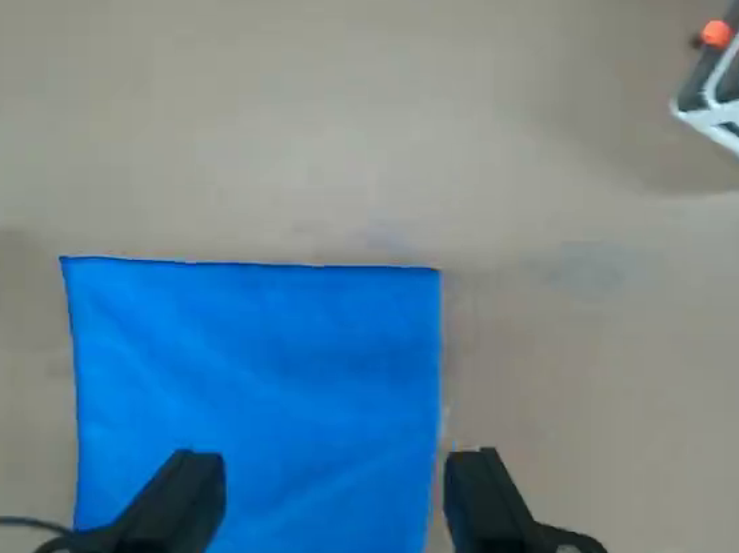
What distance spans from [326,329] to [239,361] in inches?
3.81

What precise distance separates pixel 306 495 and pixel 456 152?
396 mm

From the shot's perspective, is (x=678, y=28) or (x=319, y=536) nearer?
(x=678, y=28)

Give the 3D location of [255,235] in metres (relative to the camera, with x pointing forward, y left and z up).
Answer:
(0.522, 0.115, 0.041)

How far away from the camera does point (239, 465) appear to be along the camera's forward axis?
0.548m

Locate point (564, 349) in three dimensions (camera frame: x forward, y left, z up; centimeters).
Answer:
(54.6, -20.8, -7.9)

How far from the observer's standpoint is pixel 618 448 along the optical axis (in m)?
0.564

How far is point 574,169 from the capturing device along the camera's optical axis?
1.709ft

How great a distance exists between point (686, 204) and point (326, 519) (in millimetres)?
508

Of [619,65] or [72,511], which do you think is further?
[72,511]

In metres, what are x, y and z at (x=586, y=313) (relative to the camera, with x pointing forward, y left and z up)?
(0.542, -0.229, -0.040)

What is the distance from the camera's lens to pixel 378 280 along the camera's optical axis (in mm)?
526

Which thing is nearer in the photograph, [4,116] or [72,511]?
[4,116]

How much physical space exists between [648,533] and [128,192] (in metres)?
0.683

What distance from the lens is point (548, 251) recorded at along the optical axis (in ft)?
1.745

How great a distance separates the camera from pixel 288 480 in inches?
21.69

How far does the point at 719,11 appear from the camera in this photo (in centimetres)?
50.2

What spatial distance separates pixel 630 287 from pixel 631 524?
0.914ft

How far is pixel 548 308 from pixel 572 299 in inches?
1.06

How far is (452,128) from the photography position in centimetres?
51.2

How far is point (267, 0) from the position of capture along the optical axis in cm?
49.1
